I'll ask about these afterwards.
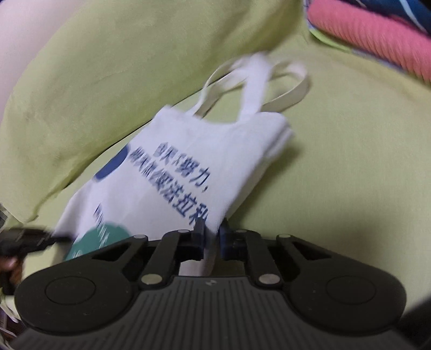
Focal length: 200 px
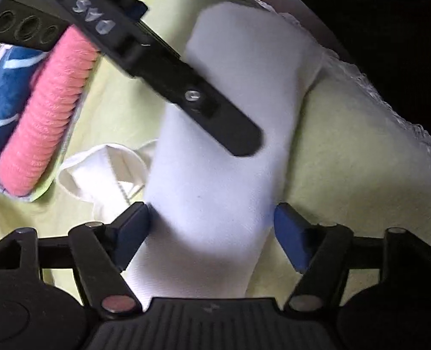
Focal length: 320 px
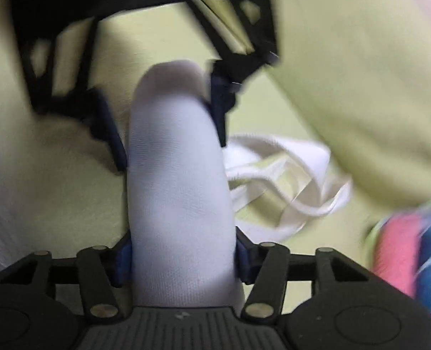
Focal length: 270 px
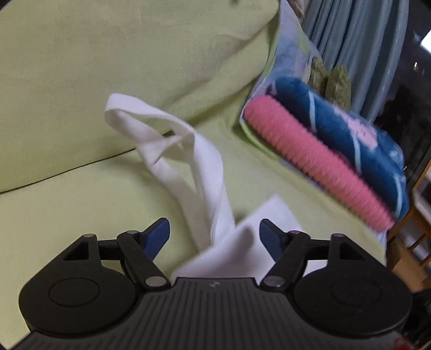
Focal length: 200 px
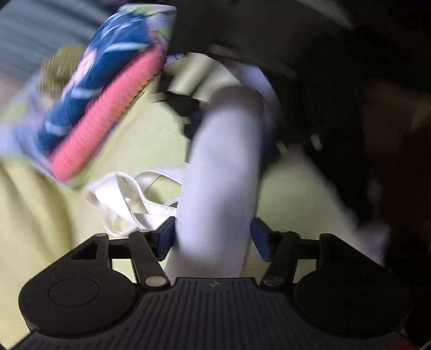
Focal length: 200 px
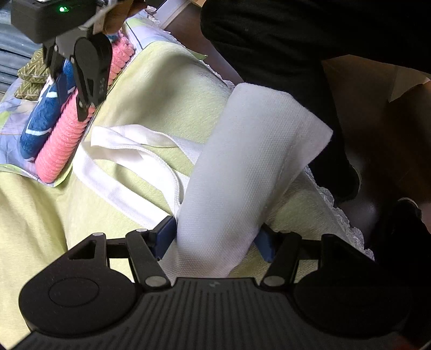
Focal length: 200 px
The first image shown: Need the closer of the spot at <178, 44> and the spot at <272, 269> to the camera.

Looks like the spot at <272, 269>.

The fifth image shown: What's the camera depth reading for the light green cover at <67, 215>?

479 millimeters.

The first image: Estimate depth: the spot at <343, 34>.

It's roughly 249 millimeters from the lens.

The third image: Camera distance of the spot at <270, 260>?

That's 88 millimeters.

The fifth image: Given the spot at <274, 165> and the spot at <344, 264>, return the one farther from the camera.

The spot at <274, 165> is further away.

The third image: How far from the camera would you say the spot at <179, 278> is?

It's roughly 103 millimeters from the lens.

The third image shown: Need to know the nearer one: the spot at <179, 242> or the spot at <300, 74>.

That's the spot at <179, 242>.

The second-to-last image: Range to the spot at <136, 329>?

Around 38 millimeters.

